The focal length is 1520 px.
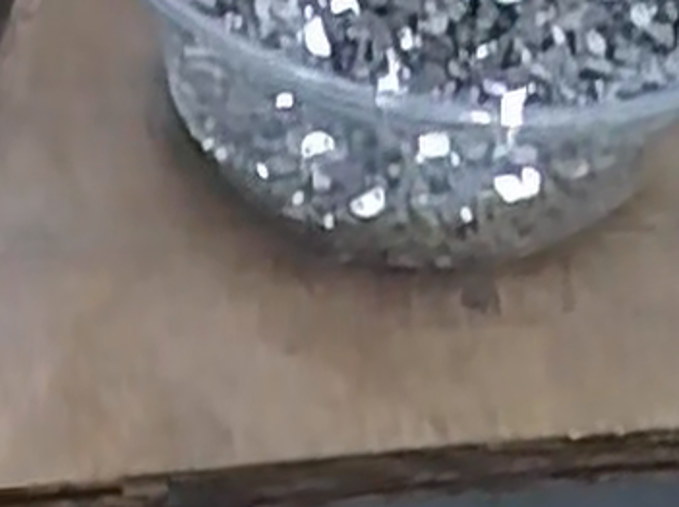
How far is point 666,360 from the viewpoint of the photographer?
0.287 meters

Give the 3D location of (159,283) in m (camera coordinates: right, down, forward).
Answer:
(-0.034, 0.006, 0.289)

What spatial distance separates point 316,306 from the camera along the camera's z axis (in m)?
0.289

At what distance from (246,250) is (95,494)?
0.062 metres

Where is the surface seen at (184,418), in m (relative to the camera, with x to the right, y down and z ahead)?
(-0.027, 0.029, 0.263)

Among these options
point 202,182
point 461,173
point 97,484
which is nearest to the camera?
point 97,484

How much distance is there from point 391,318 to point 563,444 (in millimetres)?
40

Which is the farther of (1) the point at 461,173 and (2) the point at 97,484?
(1) the point at 461,173

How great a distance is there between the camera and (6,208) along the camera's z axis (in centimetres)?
29.8

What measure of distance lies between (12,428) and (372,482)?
64 millimetres

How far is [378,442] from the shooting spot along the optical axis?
0.267 meters

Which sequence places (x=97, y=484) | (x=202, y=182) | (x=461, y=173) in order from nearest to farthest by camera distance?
(x=97, y=484), (x=461, y=173), (x=202, y=182)

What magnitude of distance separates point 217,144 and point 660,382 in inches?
3.70

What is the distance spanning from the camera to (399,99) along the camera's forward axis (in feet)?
0.952

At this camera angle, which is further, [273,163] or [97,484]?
[273,163]

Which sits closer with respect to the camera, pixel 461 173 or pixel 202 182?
pixel 461 173

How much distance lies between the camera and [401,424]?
10.66 inches

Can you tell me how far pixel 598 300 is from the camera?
29.7 centimetres

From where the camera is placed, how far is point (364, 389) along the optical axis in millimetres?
275

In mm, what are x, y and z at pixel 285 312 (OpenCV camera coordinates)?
(-10, 11, 287)

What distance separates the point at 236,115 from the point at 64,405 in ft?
0.227

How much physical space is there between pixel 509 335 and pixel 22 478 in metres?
0.096

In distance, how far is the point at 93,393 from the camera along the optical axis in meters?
0.265
